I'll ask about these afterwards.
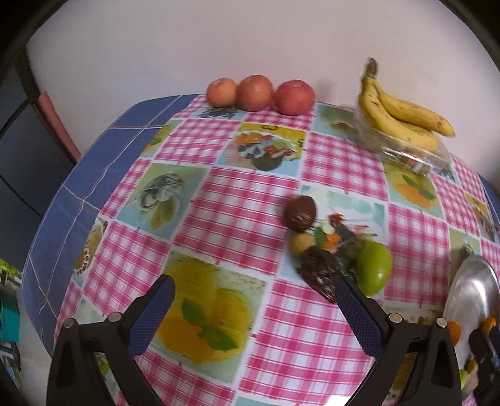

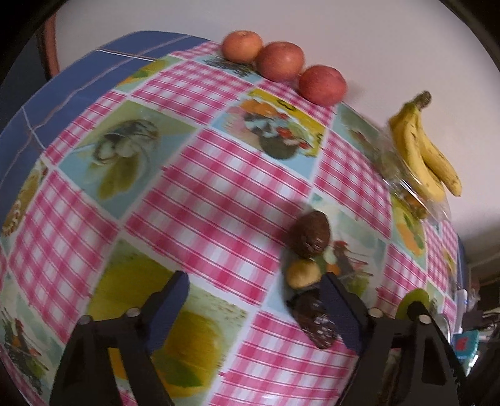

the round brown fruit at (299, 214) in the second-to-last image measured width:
3.6 centimeters.
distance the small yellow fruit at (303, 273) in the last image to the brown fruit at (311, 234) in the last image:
3.0 centimeters.
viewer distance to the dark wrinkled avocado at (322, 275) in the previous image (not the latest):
15.4 centimeters.
